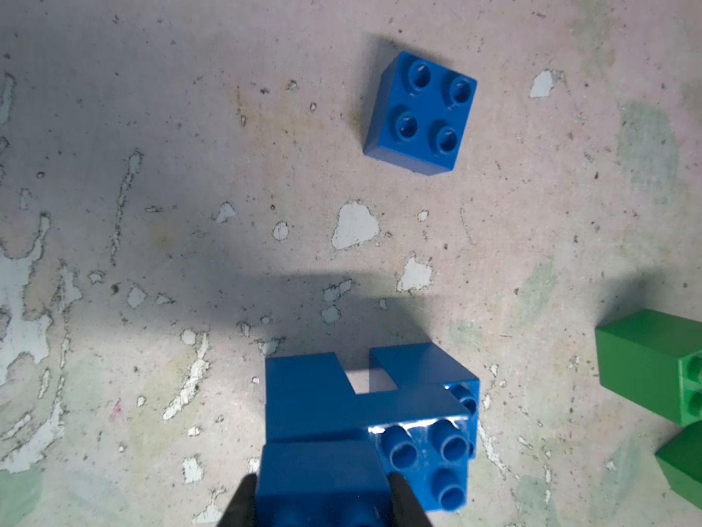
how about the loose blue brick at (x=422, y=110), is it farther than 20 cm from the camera No
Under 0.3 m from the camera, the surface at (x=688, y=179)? Yes
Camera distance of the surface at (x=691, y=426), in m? 0.214 m
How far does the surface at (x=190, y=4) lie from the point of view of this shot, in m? 0.124 m
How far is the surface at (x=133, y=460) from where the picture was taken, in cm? 14.1 cm
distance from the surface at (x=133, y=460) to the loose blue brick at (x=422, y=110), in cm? 17.7 cm
